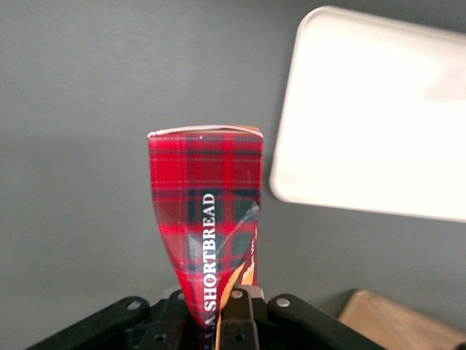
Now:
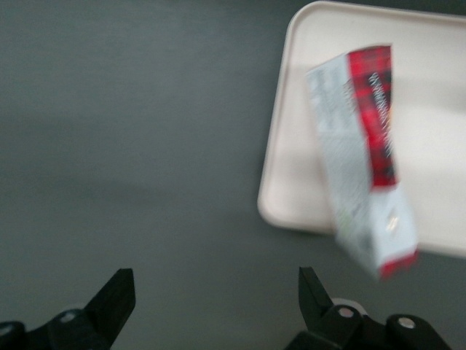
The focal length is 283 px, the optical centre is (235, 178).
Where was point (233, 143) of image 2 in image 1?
hidden
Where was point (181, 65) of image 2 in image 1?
[197, 55]
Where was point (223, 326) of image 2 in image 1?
hidden
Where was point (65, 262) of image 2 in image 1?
[61, 257]
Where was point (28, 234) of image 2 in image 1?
[18, 229]
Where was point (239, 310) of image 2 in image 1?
hidden
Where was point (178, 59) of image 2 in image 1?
[194, 48]
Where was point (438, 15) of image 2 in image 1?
[407, 27]
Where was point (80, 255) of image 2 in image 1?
[79, 248]
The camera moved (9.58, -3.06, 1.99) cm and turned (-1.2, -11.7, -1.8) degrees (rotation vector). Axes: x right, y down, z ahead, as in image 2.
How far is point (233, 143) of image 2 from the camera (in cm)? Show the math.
Match in image 1: hidden, so can't triangulate
Depth by eye ≈ 36.3 cm
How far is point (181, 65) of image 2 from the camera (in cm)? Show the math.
Match in image 1: (197, 55)
Lens distortion: small
With the camera's turn undone = (197, 55) rotated by (1.2, 11.7, 1.8) degrees = (259, 48)
Shift in x = 259 − 181 = 78 px
Pixels from centre = 259 − 235 = 24 px
Depth = (focal length × move right − pixels from centre × move ahead) ÷ shift = (283 × 9.58 − 24 × 1.99) ÷ 78 = (2711.14 − 47.76) ÷ 78 = 2663.38 ÷ 78 = 34.1 cm
